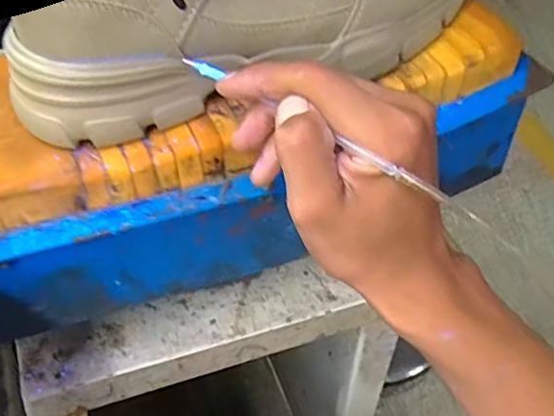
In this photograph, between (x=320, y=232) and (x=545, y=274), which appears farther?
(x=545, y=274)

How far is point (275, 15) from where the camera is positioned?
0.999 feet

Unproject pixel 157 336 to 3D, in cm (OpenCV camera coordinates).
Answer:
(-8.6, 9.2, 40.5)

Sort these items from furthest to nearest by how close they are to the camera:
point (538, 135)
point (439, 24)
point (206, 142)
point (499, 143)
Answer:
1. point (538, 135)
2. point (499, 143)
3. point (439, 24)
4. point (206, 142)

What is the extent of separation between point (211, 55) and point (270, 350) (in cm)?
23.3

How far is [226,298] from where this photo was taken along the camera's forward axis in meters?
0.434

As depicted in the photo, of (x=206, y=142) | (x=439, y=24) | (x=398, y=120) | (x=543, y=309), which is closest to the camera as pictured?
(x=398, y=120)

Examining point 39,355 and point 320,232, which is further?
point 39,355

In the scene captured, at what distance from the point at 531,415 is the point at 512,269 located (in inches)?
46.51

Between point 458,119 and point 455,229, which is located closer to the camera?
point 458,119

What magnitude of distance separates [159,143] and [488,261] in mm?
1220

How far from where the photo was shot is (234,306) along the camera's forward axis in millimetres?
429

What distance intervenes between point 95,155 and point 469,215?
1.300 meters

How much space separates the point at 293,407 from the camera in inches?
42.10

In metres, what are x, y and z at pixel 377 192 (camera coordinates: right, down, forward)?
(0.043, -0.007, 0.252)

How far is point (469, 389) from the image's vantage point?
28.4 cm

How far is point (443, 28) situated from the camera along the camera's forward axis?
369 millimetres

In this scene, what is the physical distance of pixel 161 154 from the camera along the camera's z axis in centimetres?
30.6

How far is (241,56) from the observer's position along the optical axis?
1.013 ft

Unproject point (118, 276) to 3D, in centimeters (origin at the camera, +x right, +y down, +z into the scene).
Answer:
(-9.5, 4.1, 33.8)

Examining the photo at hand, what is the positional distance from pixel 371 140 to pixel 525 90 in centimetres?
17.6

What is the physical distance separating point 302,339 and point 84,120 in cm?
24.4

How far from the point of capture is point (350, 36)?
0.325 meters
